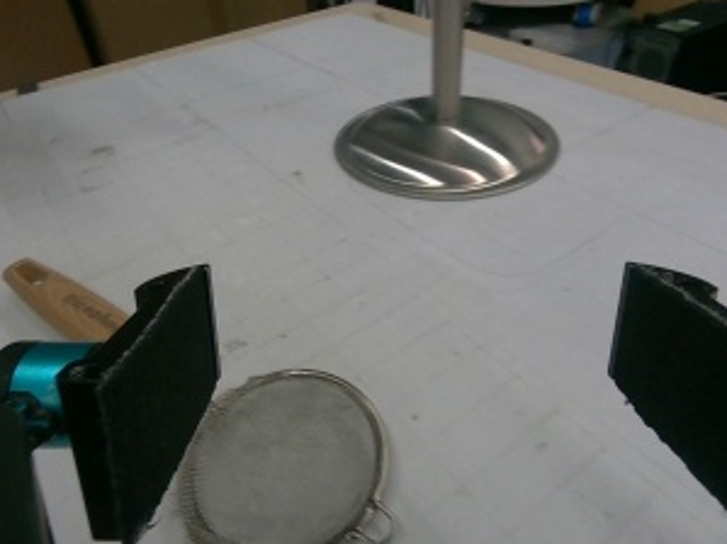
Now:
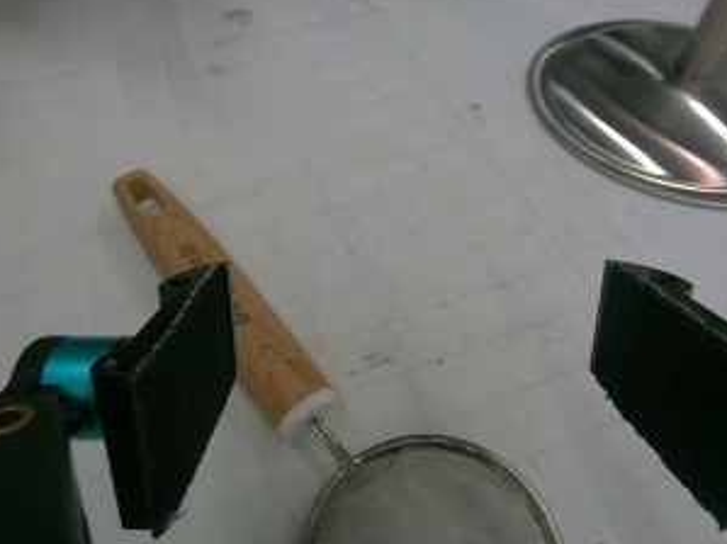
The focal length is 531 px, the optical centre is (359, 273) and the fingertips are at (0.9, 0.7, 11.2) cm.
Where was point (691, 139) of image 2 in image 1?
[460, 157]
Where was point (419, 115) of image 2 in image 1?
[254, 186]
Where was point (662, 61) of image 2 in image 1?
[423, 112]
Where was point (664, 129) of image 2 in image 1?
[436, 156]
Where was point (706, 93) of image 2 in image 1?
[461, 127]
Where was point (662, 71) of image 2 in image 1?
[423, 117]
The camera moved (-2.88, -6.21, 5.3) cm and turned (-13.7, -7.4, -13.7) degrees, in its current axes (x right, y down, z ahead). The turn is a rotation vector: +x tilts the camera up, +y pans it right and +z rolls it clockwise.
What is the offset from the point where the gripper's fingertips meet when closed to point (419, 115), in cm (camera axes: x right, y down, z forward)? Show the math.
Same point in image 1: (254, 186)
Lens distortion: small
Corrected for the turn = (254, 186) rotated by (13.7, 7.4, 13.7) degrees = (359, 35)
Shift in y = 35 - 115 = -80 px
Pixels from centre = 35 - 273 = -238 px
Depth = (focal length · move down - pixels from centre · move ahead) / shift = (531 · (-6.21) - (-238) · 5.3) / (-80) = (-3297.51 - (-1261.4)) / (-80) = -2036.11 / (-80) = 25.5 cm
Right of the camera = (x - centre x) · depth / focal length = (419 - 359) · 25.5 / 531 = 2.9 cm
Down from the camera = (y - centre y) · depth / focal length = (115 - 273) · 25.5 / 531 = -7.6 cm
Offset = (right, down, depth) - fingertips = (2.9, -7.6, 25.5) - (0.9, 0.7, 11.2) = (2.0, -8.3, 14.3) cm
Between the fingers? no
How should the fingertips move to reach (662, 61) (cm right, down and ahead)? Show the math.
Same point in image 1: (423, 112)
Lens distortion: small
Corrected for the turn = (423, 112) rotated by (13.7, 7.4, 13.7) degrees = (563, -15)
Shift in x = 563 - 662 = -99 px
Pixels from centre = 563 - 359 = 204 px
Depth = (focal length · move right - pixels from centre · move ahead) / shift = (531 · (-2.88) - 204 · 5.3) / (-99) = (-1529.28 - 1081.2) / (-99) = -2610.48 / (-99) = 26.4 cm
Right of the camera ≈ 15.3 cm
Down from the camera ≈ -10.7 cm
Offset = (right, down, depth) - fingertips = (15.3, -10.7, 26.4) - (0.9, 0.7, 11.2) = (14.4, -11.4, 15.2) cm
Between the fingers? no
